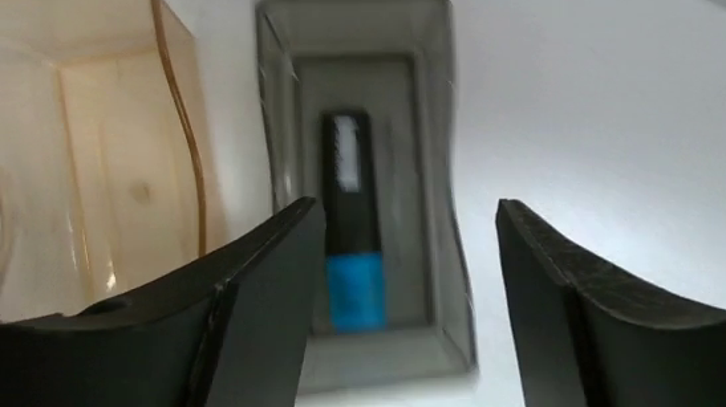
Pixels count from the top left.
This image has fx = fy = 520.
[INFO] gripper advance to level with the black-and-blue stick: 4.8 centimetres
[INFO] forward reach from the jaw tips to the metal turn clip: no metal turn clip in view
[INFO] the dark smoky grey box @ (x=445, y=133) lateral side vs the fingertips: right
